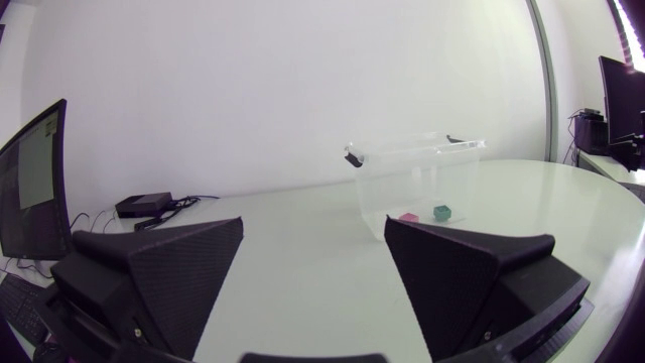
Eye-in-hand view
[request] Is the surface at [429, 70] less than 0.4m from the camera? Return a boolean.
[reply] false
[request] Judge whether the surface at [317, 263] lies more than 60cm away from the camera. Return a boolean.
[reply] false
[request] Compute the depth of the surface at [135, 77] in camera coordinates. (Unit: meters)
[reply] Estimated at 0.686m.
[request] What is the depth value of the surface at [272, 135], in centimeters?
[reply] The surface at [272, 135] sits about 77.8cm away.
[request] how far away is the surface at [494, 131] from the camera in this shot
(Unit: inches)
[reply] That's 32.3in.
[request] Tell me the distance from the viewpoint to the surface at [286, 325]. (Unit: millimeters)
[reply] 245mm or so.
